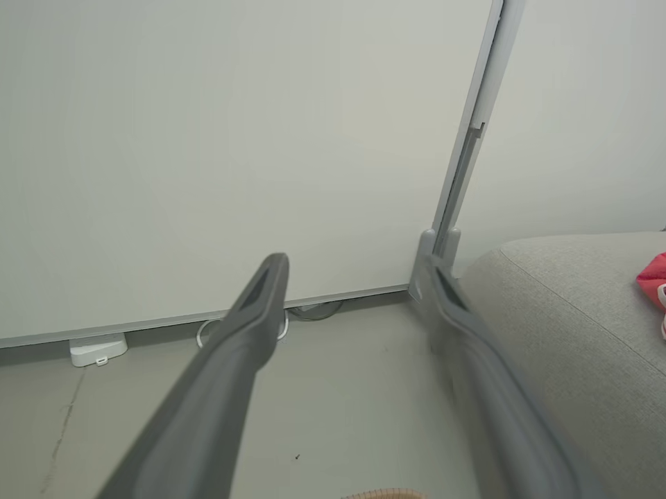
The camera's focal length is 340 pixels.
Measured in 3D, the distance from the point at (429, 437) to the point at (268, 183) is 54 centimetres.
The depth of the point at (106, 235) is 58 centimetres.
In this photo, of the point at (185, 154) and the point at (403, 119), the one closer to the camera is the point at (185, 154).
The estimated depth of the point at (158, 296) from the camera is 67 centimetres.
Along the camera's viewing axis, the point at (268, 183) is 63 centimetres out.
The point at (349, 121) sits 62 centimetres from the camera.
